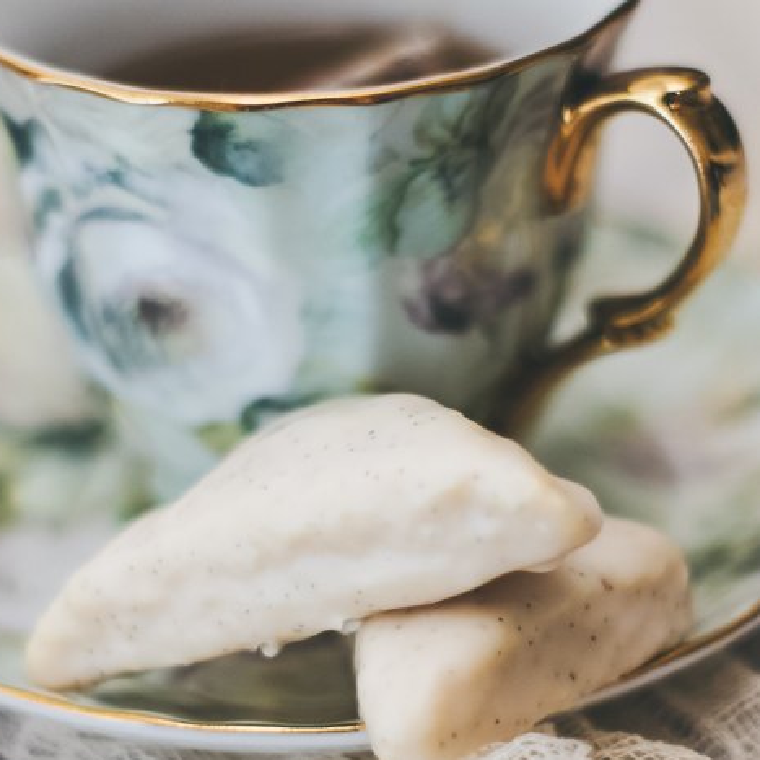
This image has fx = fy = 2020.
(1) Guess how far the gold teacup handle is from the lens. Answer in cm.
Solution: 25.1 cm or so.
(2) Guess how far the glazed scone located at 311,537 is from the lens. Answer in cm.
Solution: 21.9 cm or so.
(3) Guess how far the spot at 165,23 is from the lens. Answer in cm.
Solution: 29.0 cm or so.
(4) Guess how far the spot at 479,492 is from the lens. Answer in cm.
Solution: 21.1 cm or so.
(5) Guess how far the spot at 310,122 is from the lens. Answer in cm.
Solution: 22.8 cm or so.
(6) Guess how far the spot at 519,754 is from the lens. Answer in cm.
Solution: 21.4 cm or so.
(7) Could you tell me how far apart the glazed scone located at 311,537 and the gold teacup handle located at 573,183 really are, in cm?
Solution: Roughly 6.2 cm.
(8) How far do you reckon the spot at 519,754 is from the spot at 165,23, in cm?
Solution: 12.8 cm
